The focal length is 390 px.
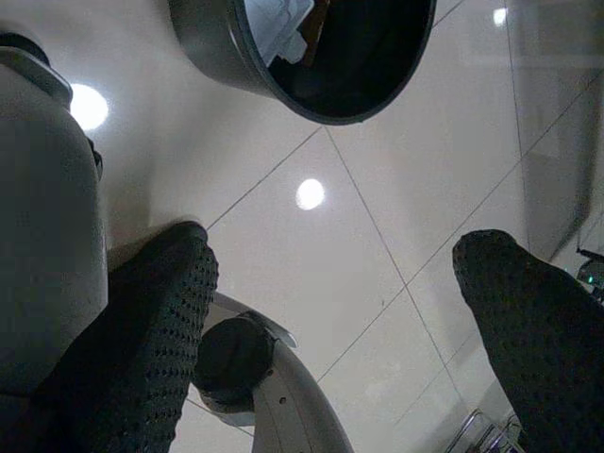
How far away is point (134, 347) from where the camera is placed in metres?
0.06

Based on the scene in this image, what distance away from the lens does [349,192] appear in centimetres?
78.4

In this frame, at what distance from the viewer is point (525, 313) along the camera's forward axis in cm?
7.8

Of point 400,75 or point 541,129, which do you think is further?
point 541,129

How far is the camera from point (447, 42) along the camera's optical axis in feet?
2.60

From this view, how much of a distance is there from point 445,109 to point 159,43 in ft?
2.03

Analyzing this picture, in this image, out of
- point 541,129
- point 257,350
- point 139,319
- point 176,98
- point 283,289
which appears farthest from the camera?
point 541,129

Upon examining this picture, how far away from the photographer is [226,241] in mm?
668

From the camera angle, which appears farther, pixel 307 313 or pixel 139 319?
pixel 307 313

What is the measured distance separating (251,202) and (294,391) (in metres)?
0.38

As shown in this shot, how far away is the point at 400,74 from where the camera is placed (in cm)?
44.8

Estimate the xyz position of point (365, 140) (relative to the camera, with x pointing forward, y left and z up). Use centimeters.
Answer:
(75.2, -11.6, 16.3)

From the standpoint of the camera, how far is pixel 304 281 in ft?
2.67

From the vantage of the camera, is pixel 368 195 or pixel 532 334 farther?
pixel 368 195

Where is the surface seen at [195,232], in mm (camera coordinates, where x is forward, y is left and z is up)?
(601, 173, -14)

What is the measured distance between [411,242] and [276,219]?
42.3cm

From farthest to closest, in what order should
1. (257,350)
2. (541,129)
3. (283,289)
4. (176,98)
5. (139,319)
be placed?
(541,129), (283,289), (176,98), (257,350), (139,319)

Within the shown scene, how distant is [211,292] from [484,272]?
0.234 ft

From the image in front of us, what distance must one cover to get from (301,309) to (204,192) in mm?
365

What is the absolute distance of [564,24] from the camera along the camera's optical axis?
95.8cm

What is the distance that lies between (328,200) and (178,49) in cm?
37.9

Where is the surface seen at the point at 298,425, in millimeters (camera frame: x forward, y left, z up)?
(310, 6, -164)

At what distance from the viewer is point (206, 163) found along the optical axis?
594 millimetres
